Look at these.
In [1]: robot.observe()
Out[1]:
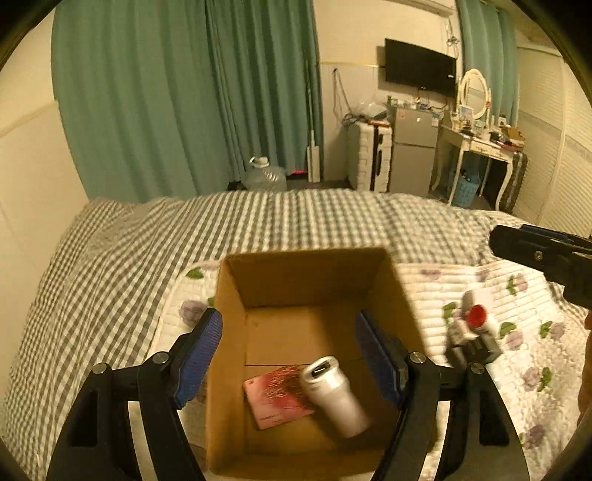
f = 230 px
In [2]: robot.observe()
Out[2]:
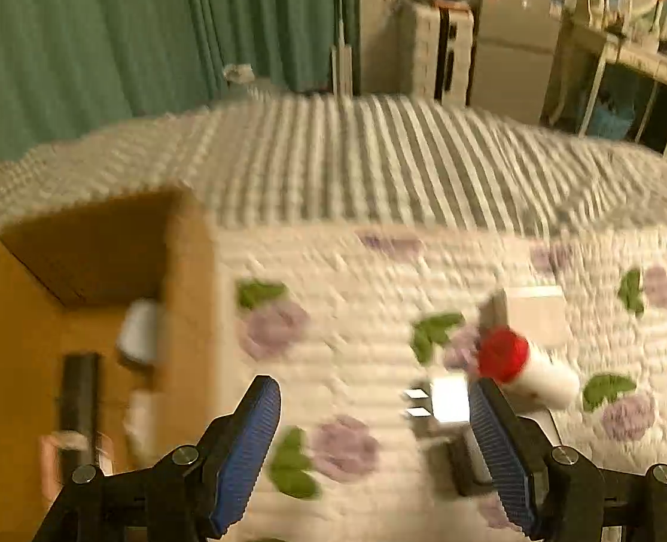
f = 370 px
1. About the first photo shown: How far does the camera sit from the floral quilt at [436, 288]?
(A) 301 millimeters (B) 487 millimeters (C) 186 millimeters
(A)
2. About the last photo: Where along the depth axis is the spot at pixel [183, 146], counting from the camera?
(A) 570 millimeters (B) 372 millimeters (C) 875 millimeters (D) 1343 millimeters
(B)
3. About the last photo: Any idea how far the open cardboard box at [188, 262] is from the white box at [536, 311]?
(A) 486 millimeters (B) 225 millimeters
(B)
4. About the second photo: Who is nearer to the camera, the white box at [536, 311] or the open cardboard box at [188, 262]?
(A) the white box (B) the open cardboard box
(B)
